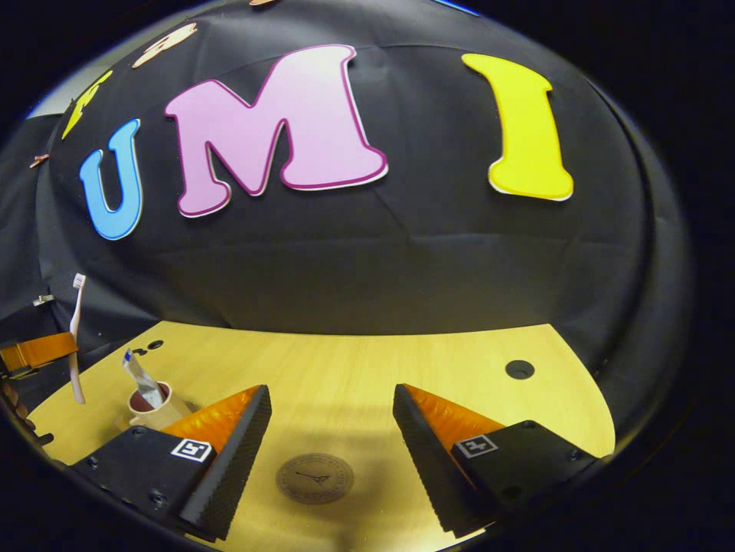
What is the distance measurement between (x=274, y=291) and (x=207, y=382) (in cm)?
24.5

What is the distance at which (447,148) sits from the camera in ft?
1.00

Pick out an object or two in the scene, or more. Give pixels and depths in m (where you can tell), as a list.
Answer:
- toothpaste [141, 376]: 0.189 m
- round brown coaster [315, 477]
- cup [158, 415]: 0.171 m
- toothbrush [77, 309]
- desk [365, 367]: 0.402 m

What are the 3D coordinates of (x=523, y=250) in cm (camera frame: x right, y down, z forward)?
(27.5, -5.1, 36.7)

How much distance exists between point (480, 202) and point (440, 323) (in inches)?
10.43

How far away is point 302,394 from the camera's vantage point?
13.24 inches

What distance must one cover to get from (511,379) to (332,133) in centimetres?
51.0

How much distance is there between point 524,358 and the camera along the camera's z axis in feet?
1.21

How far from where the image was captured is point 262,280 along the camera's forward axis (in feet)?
1.45

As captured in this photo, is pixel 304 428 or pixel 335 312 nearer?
pixel 304 428

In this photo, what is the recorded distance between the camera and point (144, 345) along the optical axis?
0.44 metres

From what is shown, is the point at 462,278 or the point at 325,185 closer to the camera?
the point at 325,185

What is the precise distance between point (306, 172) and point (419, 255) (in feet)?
0.75

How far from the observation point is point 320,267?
0.42 meters

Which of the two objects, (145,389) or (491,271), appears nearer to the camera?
(145,389)

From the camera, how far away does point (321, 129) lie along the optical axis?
0.30 metres

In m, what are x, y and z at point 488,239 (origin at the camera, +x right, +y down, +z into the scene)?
(0.201, -0.067, 0.366)

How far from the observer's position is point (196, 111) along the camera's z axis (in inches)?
10.15
